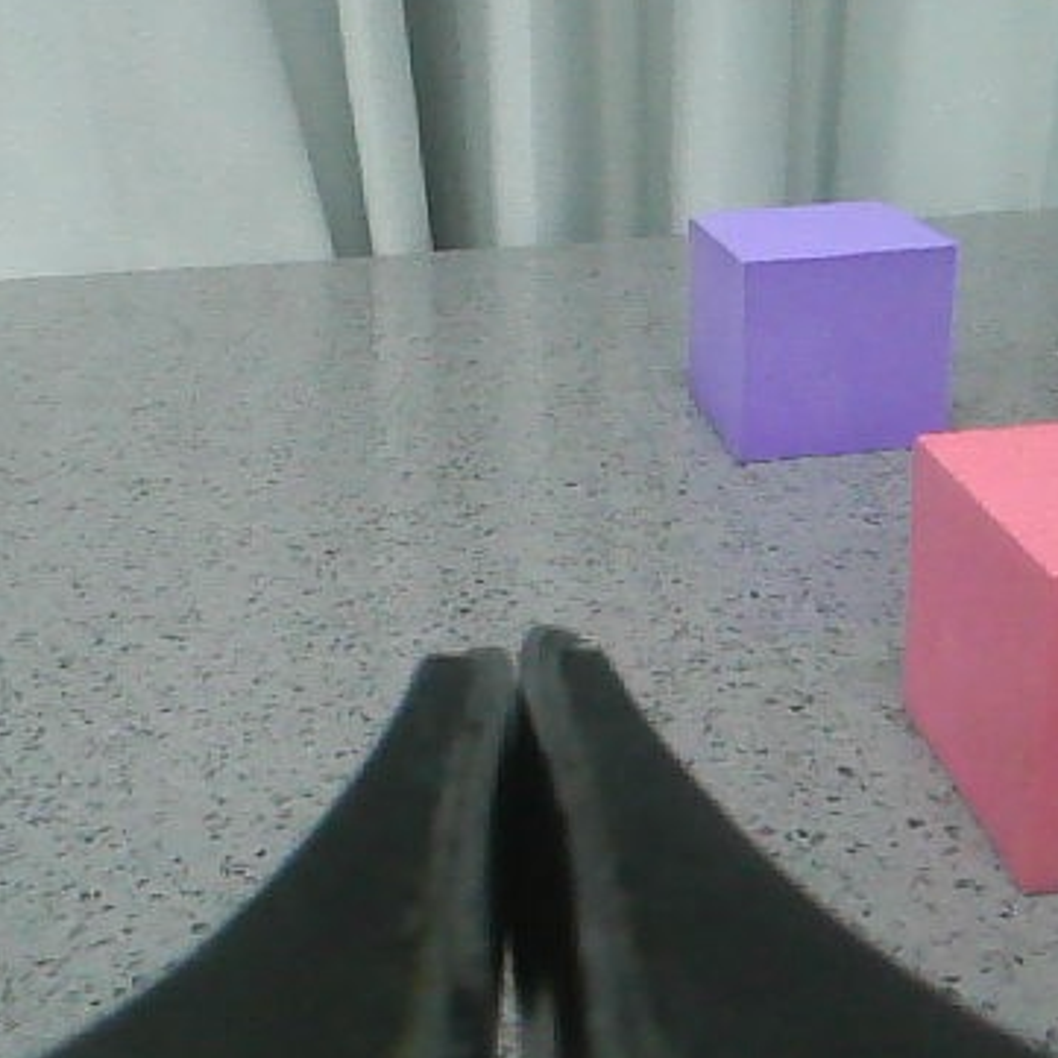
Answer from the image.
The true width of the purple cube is 0.080 metres.
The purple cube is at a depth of 0.395 metres.
